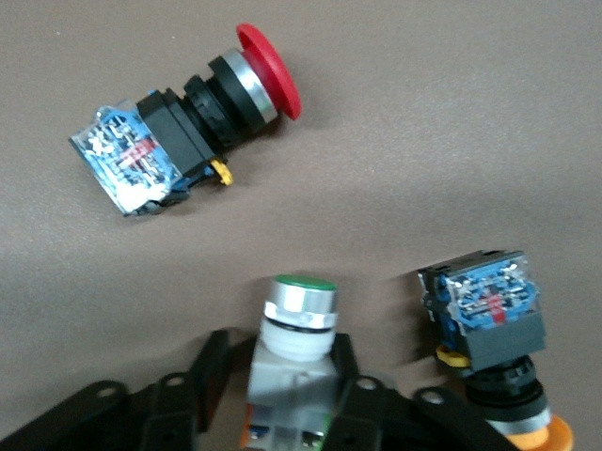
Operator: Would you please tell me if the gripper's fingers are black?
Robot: Yes, they are black.
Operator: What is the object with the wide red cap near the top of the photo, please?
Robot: It is a push button switch with a red mushroom-shaped head.
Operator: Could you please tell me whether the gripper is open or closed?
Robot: The gripper is closed around an object, with its fingers on either side of it.
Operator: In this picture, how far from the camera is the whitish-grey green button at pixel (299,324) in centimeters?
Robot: The camera is 12.9 centimetres from the whitish-grey green button at pixel (299,324).
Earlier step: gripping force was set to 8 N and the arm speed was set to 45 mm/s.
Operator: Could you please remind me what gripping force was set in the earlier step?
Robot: 8 N
